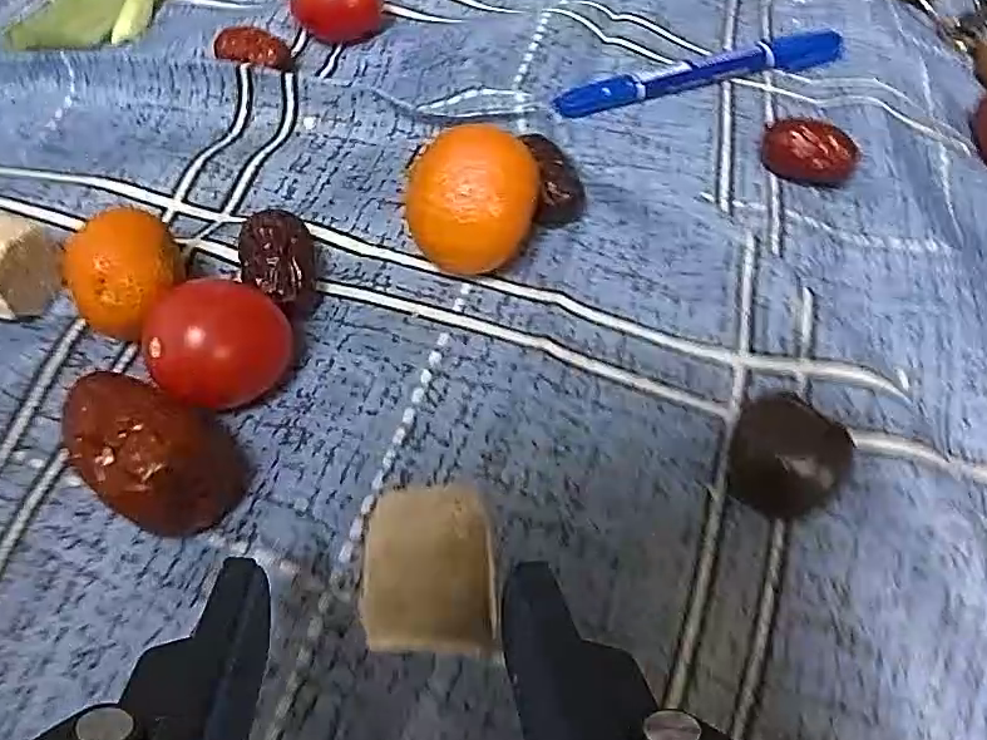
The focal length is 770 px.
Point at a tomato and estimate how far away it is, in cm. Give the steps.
Position in the image: (213, 338)
Edge pixels: (141, 344), (292, 344)
Size in pixels = 292 - 141 = 151 px
Physical size ~ 3.2 cm
Depth = focal length * physical size / size in pixels = 770 * 3.2 / 151 = 16.3 cm
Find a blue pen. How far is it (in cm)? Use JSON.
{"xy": [805, 49], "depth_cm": 24.0}
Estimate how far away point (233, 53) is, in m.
0.24
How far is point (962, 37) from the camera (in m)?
0.26
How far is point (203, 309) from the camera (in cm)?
15.7
